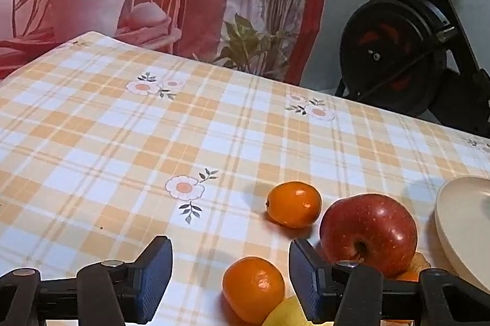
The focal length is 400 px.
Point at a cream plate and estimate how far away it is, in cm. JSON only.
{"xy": [480, 215], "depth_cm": 34.6}
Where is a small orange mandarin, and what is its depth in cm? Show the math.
Pixel: (291, 203)
Opposite edges: (288, 227), (299, 181)
Size in pixels = √((299 - 288)² + (227 - 181)²) = 47 px
Actual size ≈ 3.5 cm
Distance from the camera = focal length × actual size / size in pixels = 400 × 3.5 / 47 = 29.8 cm
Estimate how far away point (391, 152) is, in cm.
43.2
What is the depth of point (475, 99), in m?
1.14
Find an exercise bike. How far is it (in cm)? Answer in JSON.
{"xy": [399, 43], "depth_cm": 132.0}
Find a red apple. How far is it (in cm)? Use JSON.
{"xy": [372, 229], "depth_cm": 23.9}
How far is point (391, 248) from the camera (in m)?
0.23
